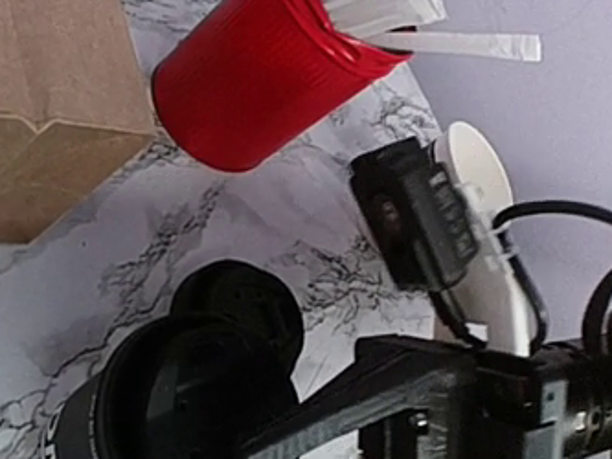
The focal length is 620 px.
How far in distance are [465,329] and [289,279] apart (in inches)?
8.61

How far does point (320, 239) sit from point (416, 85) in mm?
312

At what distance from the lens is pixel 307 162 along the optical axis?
0.509m

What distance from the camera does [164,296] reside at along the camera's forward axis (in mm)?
362

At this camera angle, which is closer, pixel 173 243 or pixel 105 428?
pixel 105 428

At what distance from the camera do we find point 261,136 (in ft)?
1.332

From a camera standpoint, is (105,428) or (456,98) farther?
(456,98)

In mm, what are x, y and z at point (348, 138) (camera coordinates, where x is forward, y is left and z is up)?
(565, -39, 83)

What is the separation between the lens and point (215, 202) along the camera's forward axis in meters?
0.420

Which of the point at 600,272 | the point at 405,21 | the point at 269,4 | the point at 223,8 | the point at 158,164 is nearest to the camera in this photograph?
the point at 405,21

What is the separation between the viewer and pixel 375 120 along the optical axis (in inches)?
24.18

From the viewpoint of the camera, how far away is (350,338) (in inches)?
18.19

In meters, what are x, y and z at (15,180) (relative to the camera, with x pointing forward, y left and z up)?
(0.237, 0.119, 0.023)

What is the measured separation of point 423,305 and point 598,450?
0.303 m

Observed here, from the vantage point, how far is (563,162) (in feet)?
2.271

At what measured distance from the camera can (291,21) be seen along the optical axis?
33.1cm

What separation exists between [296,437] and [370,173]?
0.097 meters

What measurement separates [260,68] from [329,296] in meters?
0.184

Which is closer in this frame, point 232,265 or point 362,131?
point 232,265

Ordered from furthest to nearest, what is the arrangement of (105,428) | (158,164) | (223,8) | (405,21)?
(158,164) → (223,8) → (405,21) → (105,428)

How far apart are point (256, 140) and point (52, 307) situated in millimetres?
175

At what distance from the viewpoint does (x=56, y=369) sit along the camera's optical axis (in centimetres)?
29.6

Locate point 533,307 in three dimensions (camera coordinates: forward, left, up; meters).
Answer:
(0.227, -0.088, -0.028)
